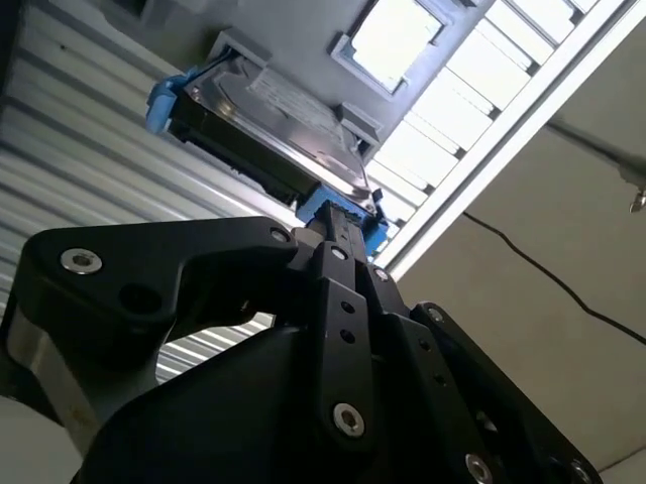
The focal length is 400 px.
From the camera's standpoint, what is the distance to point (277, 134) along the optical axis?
17.9 cm

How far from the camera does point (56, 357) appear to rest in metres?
0.067

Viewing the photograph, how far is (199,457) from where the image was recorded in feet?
0.185

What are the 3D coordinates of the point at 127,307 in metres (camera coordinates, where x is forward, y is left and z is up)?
(0.071, 0.034, -0.012)

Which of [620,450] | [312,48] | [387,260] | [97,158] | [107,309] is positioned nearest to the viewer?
[107,309]

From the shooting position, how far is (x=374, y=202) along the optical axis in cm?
19.7

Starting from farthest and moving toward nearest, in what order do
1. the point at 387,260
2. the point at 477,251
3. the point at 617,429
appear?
1. the point at 617,429
2. the point at 477,251
3. the point at 387,260

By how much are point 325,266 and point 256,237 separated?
0.78 inches

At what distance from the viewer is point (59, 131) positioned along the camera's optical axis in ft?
1.042

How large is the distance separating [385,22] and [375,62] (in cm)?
2.5

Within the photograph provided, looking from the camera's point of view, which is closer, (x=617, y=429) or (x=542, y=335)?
(x=542, y=335)

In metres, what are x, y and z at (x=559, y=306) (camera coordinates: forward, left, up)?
(1.191, -0.716, -0.198)

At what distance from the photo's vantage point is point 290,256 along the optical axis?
0.368 ft

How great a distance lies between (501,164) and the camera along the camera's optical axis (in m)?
0.336

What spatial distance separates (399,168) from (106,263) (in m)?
0.292

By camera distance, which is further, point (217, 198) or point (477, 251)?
point (477, 251)

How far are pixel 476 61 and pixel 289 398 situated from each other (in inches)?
11.71

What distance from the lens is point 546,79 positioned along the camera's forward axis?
0.983 ft

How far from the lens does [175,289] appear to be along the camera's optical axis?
0.077 meters

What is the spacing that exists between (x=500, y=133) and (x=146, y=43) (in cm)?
27.8

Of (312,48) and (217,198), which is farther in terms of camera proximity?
(217,198)

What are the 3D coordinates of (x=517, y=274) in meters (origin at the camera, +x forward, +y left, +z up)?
(1.136, -0.560, -0.099)

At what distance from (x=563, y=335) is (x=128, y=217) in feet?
4.448
